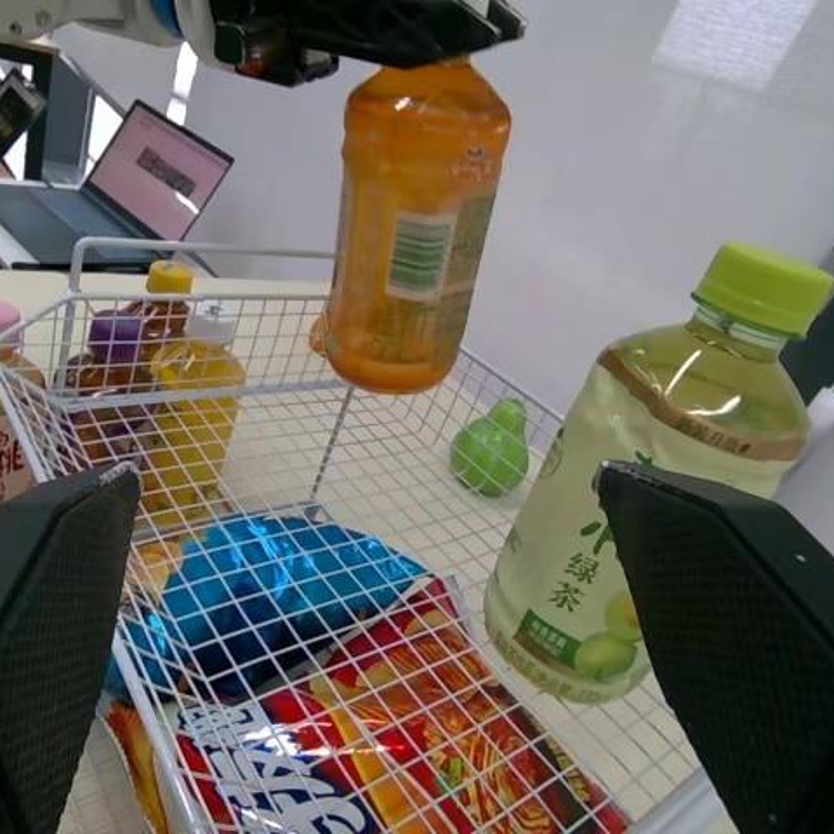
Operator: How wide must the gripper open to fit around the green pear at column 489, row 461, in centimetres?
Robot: 7.1cm
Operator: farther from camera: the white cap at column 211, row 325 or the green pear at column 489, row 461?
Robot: The green pear
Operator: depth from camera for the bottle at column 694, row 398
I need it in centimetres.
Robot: 17.4cm
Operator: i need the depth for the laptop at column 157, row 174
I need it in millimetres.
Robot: 1180mm
